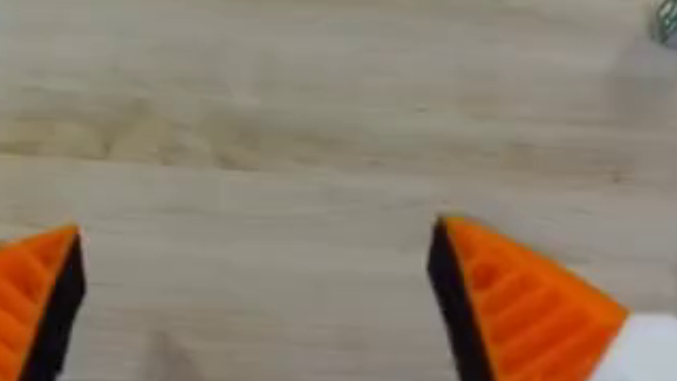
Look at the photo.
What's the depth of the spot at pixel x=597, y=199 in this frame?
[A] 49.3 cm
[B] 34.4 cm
[A]

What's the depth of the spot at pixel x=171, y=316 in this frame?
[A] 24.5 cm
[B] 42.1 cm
[B]

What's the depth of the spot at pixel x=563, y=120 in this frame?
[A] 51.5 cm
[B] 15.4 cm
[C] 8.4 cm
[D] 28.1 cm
[A]

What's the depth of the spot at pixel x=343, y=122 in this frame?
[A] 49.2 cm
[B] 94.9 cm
[A]

